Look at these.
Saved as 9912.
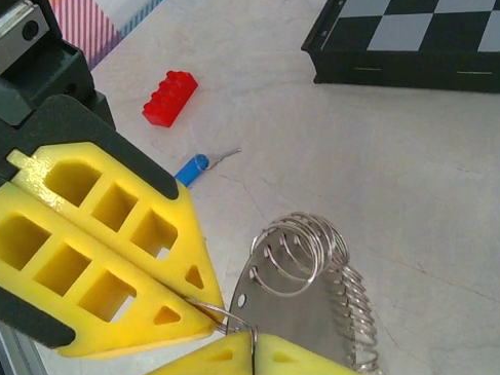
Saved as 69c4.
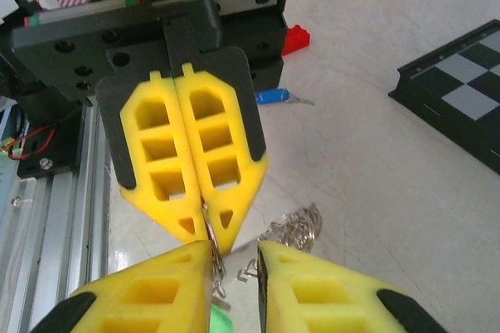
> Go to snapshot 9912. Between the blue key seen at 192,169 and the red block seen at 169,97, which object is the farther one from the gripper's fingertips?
red block
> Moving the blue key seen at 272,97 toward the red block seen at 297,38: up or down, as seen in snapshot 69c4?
up
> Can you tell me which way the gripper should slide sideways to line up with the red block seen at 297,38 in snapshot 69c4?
right
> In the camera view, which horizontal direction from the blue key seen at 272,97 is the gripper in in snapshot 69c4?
left
